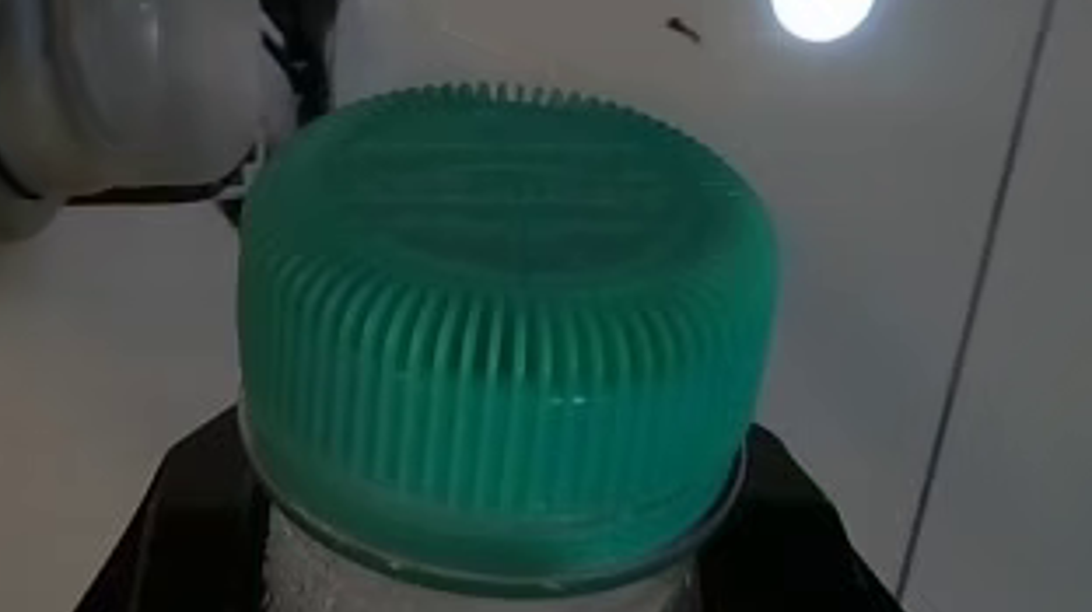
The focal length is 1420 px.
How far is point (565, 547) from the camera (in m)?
0.069
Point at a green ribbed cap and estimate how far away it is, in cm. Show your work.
Pixel: (512, 295)
Opposite edges: (238, 313), (761, 363)
Span in the image = sqrt((761 - 238)^2 + (363 - 313)^2) = 525 px
True span ≈ 2.7 cm
Depth = focal length * true span / span in the image = 1420 * 2.7 / 525 = 7.3 cm
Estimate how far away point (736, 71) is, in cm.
62.8
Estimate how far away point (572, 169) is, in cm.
7.5
